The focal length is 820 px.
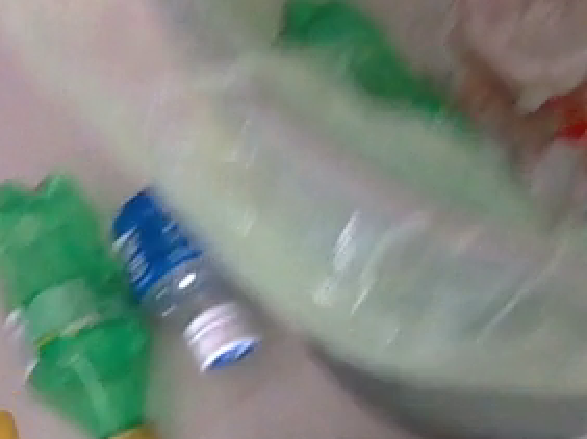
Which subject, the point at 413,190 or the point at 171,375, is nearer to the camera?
the point at 413,190

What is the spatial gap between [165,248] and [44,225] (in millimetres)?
65

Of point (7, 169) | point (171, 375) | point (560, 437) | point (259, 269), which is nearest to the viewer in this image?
point (259, 269)

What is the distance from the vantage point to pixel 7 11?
0.18 m

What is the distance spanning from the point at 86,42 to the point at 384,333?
87mm

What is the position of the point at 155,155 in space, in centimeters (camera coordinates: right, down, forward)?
(-2.9, -1.4, 17.0)

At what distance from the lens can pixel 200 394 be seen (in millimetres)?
422

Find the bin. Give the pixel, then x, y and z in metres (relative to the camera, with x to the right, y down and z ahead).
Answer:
(169,132), at (-0.025, -0.018, 0.164)

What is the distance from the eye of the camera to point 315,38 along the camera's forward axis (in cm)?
28.7

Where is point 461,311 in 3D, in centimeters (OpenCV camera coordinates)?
(3.2, 1.7, 15.7)

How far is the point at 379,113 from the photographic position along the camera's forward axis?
162 mm

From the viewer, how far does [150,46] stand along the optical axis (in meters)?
0.16

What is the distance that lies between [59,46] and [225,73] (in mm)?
45

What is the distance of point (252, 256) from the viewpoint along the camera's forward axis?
0.567 ft

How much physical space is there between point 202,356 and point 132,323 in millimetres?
37

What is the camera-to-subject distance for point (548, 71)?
0.919 ft

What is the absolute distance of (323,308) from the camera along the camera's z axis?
0.570ft

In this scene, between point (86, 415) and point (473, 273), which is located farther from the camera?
point (86, 415)
